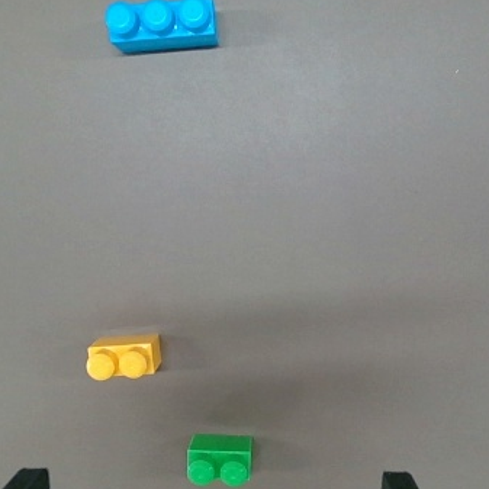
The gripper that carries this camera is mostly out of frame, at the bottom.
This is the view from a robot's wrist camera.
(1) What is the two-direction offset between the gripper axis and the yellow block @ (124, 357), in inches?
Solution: left: 4.4in, then down: 2.0in
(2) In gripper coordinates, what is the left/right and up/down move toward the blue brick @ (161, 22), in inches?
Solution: left: 2.8in, then up: 9.8in
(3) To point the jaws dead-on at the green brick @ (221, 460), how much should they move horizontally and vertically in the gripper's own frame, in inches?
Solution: left: 0.9in, then down: 6.1in
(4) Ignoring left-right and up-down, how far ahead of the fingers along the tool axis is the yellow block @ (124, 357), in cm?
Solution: approx. 36.0cm
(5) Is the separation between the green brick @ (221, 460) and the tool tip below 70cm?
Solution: yes
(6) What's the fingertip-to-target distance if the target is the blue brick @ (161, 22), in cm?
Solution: approx. 43.1cm
